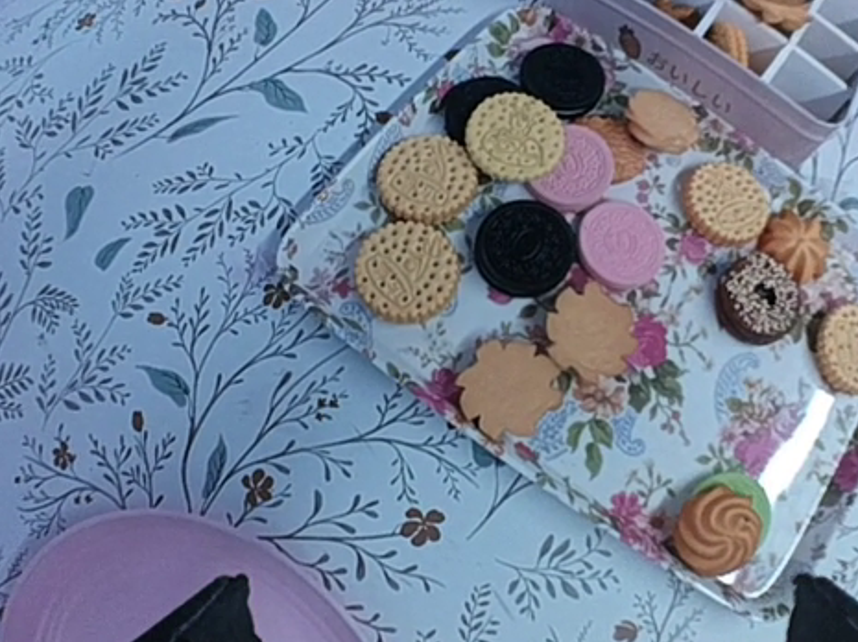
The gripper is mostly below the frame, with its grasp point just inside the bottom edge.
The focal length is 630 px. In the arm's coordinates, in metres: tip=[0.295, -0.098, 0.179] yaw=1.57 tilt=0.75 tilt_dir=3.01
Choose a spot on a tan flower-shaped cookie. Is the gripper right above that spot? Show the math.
Tan flower-shaped cookie: pixel (587, 327)
Where the gripper would land: (470, 537)
Offset right in the image ≈ 0.049 m
Offset up in the image ≈ 0.092 m
Image right, in the arm's axes = (cos(yaw), sin(yaw)) = (cos(1.57), sin(1.57)) = (0.001, 1.000)
Image up, in the arm's axes = (-sin(yaw), cos(yaw)) = (-1.000, 0.001)
Move = offset right * image right + offset up * image up = 0.049 * (0.001, 1.000) + 0.092 * (-1.000, 0.001) = (-0.092, 0.049) m
New position = tip + move = (0.295, -0.098) + (-0.092, 0.049) = (0.203, -0.049) m
Length of the move = sqrt((-0.092)^2 + 0.049^2) = 0.104 m
Lined up (within 0.02 m)? 0.104 >= 0.02, so no
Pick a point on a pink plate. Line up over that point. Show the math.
Pink plate: pixel (120, 569)
Where the gripper would land: (470, 537)
Offset right in the image ≈ -0.158 m
Offset up in the image ≈ -0.027 m
Image right, in the arm's axes = (cos(yaw), sin(yaw)) = (cos(1.57), sin(1.57)) = (0.001, 1.000)
Image up, in the arm's axes = (-sin(yaw), cos(yaw)) = (-1.000, 0.001)
Move = offset right * image right + offset up * image up = -0.158 * (0.001, 1.000) + (-0.027) * (-1.000, 0.001) = (0.027, -0.158) m
New position = tip + move = (0.295, -0.098) + (0.027, -0.158) = (0.322, -0.256) m
Length of the move = sqrt(0.027^2 + (-0.158)^2) = 0.160 m
Lined up already (within 0.02 m)? 0.160 >= 0.02, so no
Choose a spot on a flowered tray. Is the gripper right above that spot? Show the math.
Flowered tray: pixel (705, 403)
Where the gripper would land: (470, 537)
Offset right in the image ≈ 0.110 m
Offset up in the image ≈ 0.060 m
Image right, in the arm's axes = (cos(yaw), sin(yaw)) = (cos(1.57), sin(1.57)) = (0.001, 1.000)
Image up, in the arm's axes = (-sin(yaw), cos(yaw)) = (-1.000, 0.001)
Move = offset right * image right + offset up * image up = 0.110 * (0.001, 1.000) + 0.060 * (-1.000, 0.001) = (-0.060, 0.110) m
New position = tip + move = (0.295, -0.098) + (-0.060, 0.110) = (0.235, 0.012) m
Length of the move = sqrt((-0.060)^2 + 0.110^2) = 0.125 m
Lined up (within 0.02 m)? 0.125 >= 0.02, so no
